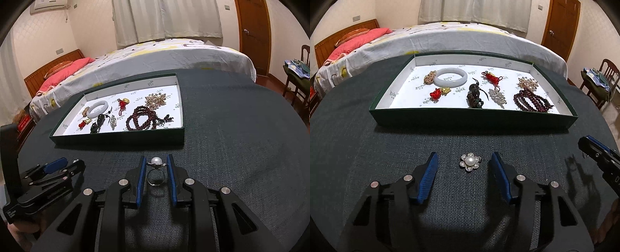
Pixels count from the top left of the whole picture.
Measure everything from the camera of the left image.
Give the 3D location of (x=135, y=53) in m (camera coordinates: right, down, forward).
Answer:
(-0.126, -0.452, 0.588)

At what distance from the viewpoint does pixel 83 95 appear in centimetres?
35.5

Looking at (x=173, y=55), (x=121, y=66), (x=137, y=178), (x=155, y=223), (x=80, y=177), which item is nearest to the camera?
(x=137, y=178)

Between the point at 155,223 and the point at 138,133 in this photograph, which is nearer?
the point at 155,223

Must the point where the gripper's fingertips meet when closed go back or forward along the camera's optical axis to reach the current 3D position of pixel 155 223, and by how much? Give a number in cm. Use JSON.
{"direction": "back", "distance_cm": 2.5}

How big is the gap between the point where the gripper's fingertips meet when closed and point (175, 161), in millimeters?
39

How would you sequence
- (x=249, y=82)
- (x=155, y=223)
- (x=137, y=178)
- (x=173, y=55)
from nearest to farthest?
1. (x=137, y=178)
2. (x=155, y=223)
3. (x=249, y=82)
4. (x=173, y=55)

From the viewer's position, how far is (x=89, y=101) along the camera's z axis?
0.370 meters

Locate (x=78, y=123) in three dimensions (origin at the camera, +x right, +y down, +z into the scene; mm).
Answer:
(-222, -19, 283)

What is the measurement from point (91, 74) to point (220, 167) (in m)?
0.730

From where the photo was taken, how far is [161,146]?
18.1 centimetres

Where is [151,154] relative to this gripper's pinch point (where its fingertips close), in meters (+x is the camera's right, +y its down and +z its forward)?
(-0.008, 0.000, 0.045)

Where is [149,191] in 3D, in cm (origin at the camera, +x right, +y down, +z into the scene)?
(-0.9, 7.7, 13.4)

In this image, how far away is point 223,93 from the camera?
25.1 centimetres

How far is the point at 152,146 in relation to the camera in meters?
0.182

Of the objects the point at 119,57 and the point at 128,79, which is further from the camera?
the point at 119,57

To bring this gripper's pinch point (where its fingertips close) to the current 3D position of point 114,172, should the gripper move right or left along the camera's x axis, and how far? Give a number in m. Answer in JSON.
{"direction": "left", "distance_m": 0.064}

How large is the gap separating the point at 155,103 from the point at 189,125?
91mm

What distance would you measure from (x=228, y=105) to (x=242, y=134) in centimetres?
8.2

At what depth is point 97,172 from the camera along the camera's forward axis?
6.57 inches

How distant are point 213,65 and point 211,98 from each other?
0.317 m

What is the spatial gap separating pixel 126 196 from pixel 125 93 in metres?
0.320

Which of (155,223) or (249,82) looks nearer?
(155,223)

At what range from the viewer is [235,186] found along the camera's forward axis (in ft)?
0.368

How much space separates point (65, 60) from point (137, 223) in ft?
7.614

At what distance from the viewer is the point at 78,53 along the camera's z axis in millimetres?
1556

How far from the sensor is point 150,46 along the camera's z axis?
0.895 meters
